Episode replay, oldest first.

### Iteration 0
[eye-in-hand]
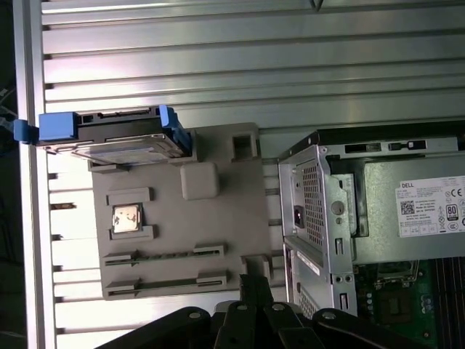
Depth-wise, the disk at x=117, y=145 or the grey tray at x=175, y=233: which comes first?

the disk


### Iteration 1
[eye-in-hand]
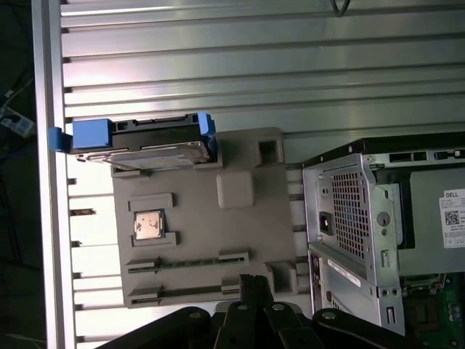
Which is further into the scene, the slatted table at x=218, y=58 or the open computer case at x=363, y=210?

the slatted table

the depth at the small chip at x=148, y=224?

roughly 13.8 inches

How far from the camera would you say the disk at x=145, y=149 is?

roughly 8.5 inches

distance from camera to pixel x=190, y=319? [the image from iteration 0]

roughly 3.9 inches

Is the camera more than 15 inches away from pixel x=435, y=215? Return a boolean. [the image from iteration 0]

false

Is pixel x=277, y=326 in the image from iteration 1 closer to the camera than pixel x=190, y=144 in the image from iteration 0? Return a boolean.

true

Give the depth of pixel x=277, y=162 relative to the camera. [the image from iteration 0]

roughly 14.8 inches

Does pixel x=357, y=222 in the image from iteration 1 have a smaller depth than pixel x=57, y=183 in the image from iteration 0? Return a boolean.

true

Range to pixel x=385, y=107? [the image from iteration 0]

roughly 15.1 inches

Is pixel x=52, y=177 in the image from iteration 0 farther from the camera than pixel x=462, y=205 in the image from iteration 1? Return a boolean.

true

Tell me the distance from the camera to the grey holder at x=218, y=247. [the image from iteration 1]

roughly 14.1 inches

